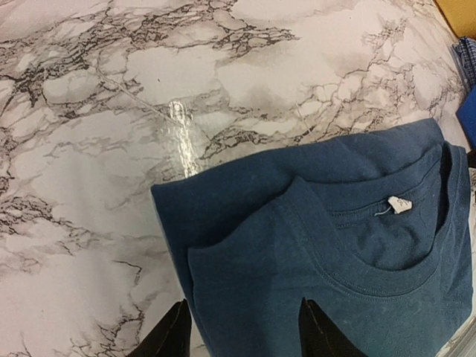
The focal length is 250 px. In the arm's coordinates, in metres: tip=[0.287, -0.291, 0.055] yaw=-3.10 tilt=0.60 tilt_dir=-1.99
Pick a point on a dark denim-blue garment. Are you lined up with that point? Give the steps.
Dark denim-blue garment: pixel (273, 228)
Where the gripper would land, going straight down: (230, 294)
Error right in the picture ≈ 0.020 m
Error up in the picture ≈ 0.033 m
Picture right, in the arm's axes = (cos(yaw), sin(yaw)) = (cos(-3.10), sin(-3.10)) = (-0.999, -0.042)
Picture up, in the arm's axes = (-sin(yaw), cos(yaw)) = (0.042, -0.999)
Move = error right · picture right + error up · picture up = 0.020 · (-0.999, -0.042) + 0.033 · (0.042, -0.999) = (-0.019, -0.034) m
Target = tip + move = (0.287, -0.291) + (-0.019, -0.034) = (0.268, -0.325) m
Distance to move = √((-0.019)² + (-0.034)²) = 0.039 m
Lined up (within 0.02 m)? 0.039 ≥ 0.02, so no
